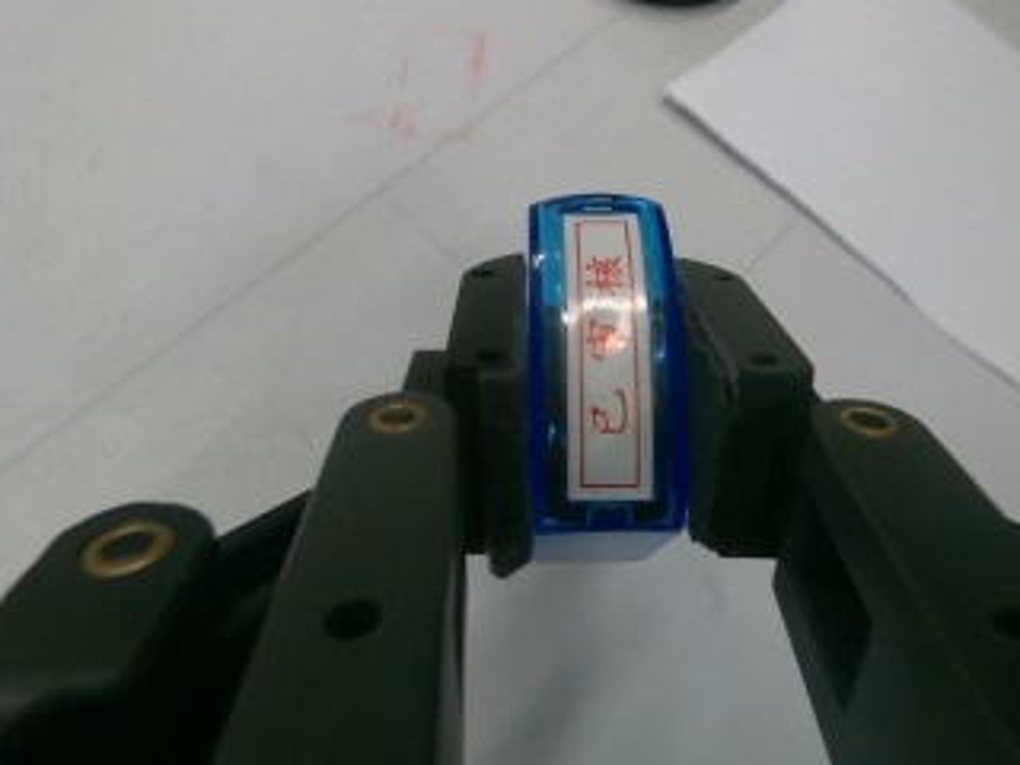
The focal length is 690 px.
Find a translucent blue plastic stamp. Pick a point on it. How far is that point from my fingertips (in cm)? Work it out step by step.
Where the fingertips would meet: pixel (578, 352), depth: about 10.8 cm
Translucent blue plastic stamp: pixel (607, 320), depth: about 10.2 cm
Forward = object depth - fingertip depth = 10.2 - 10.8 = -0.6 cm
Right of the fingertips: about 0.4 cm
Down from the fingertips: about -0.5 cm
Total distance = sqrt(forward^2 + right^2 + down^2) = sqrt((-0.6)^2 + 0.4^2 + (-0.5)^2) = 0.9 cm
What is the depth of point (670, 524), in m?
0.102
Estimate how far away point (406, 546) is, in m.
0.061
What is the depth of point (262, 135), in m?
0.202
